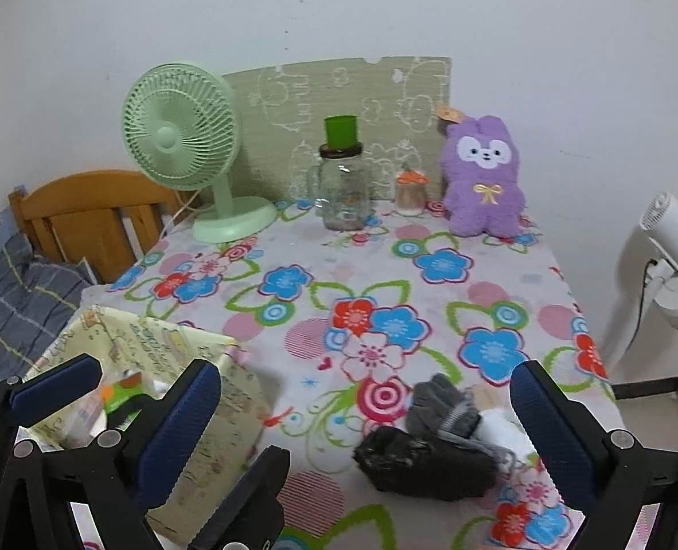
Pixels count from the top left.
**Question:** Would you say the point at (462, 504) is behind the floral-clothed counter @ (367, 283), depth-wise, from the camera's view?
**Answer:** no

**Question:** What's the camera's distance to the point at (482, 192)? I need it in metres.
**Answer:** 0.505 m

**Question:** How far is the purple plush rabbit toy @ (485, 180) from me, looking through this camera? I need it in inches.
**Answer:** 19.8 in

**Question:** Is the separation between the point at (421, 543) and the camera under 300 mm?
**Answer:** yes

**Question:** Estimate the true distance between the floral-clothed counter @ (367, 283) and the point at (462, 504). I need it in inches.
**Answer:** 11.8 in

